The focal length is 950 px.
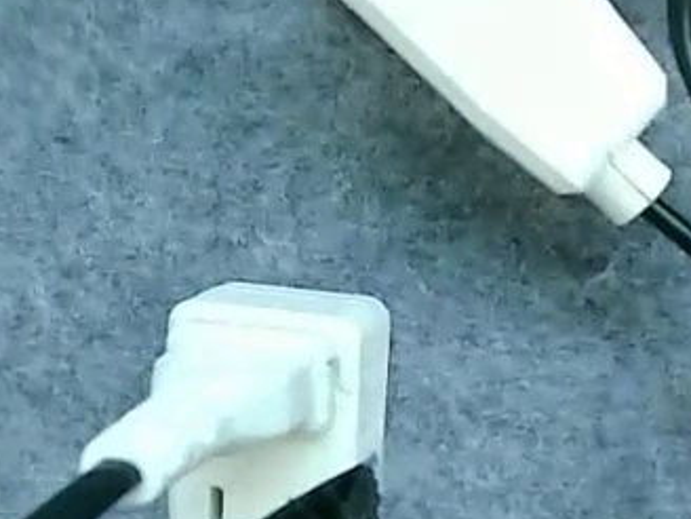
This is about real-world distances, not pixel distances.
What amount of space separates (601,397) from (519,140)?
51 mm

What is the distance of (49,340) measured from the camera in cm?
16.1

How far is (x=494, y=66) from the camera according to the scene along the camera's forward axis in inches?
4.28

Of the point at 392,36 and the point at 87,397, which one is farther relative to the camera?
the point at 87,397

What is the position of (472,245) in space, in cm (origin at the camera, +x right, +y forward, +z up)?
(1.9, 14.2, 0.2)

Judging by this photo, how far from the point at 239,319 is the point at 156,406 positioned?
24 mm

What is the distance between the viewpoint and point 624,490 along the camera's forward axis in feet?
0.469

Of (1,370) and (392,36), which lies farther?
(1,370)

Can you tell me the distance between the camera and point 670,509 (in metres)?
0.142

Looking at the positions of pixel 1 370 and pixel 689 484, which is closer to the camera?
pixel 689 484

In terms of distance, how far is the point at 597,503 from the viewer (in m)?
0.144

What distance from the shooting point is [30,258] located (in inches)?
6.24

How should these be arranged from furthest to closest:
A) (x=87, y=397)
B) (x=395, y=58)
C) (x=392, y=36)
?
1. (x=87, y=397)
2. (x=395, y=58)
3. (x=392, y=36)

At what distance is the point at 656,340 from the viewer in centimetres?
13.8

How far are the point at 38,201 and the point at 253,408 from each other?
0.060 m

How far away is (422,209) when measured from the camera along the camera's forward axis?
0.143 meters

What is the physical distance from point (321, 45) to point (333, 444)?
0.057m

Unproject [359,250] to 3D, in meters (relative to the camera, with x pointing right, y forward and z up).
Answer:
(0.002, 0.146, 0.001)

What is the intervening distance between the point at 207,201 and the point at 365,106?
29mm

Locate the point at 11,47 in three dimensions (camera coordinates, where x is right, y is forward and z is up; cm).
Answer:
(-5.0, 15.3, 3.2)

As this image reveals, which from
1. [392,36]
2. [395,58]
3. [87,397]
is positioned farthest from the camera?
[87,397]

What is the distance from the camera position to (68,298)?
158 mm
